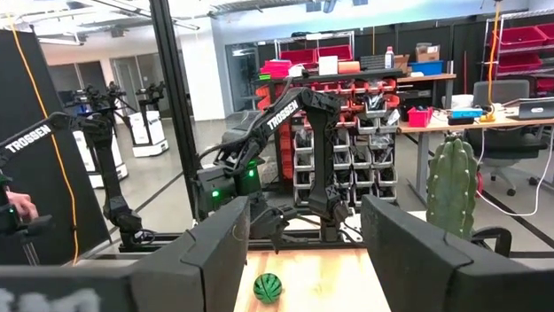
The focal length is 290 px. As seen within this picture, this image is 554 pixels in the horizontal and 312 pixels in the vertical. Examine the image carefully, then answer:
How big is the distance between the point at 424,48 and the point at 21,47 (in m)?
5.132

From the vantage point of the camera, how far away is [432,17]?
4926 mm

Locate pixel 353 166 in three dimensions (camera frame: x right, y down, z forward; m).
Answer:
(0.648, 0.088, 2.428)

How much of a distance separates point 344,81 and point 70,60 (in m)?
4.936

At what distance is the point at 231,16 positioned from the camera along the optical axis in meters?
5.316

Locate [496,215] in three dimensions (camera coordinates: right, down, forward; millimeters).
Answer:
(1828, 498, 2339)

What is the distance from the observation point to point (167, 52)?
2.396 feet

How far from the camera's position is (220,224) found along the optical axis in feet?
0.254

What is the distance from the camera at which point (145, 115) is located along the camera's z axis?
5232 mm

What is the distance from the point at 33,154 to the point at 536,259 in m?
3.533

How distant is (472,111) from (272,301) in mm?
2394

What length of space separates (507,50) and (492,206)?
314.1cm

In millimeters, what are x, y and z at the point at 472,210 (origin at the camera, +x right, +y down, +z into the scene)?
(309, 87, 447)

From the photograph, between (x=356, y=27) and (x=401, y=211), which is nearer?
(x=401, y=211)

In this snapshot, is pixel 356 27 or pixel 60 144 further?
pixel 356 27

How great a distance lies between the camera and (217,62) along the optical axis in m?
5.417

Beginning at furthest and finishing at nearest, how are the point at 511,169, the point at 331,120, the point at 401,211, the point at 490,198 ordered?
1. the point at 511,169
2. the point at 490,198
3. the point at 331,120
4. the point at 401,211

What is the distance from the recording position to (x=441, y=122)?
230.0cm

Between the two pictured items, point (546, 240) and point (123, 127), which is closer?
point (546, 240)

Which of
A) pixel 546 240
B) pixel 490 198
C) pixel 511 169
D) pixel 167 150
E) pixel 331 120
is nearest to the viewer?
pixel 331 120

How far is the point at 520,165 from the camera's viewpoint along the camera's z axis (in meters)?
3.046

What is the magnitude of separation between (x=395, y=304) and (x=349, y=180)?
7.962ft

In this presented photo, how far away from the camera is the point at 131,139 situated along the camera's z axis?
18.584 ft
